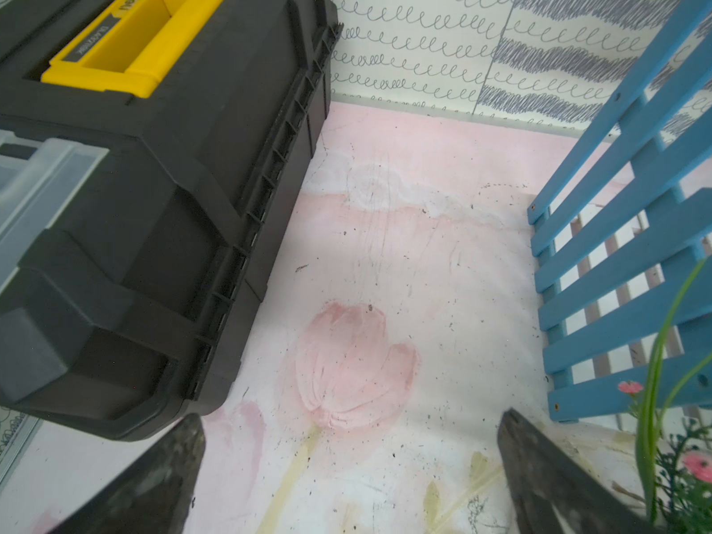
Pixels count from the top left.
Horizontal alignment with the toolbox at 116,184 requires moving which way, left or right? Reply in plain English. Left, judging by the image.
find the forward offset of the toolbox at 116,184 from the fingertips along the gripper's pointing direction
(Unit: centimetres) Round it. Reply in plain English. Approximately 7 cm.
Where does the toolbox at 116,184 lie vertically with respect to the gripper's line of approach, according to the wrist camera, in centimetres? Round it. Reply in plain English. 6 cm up relative to the gripper axis.
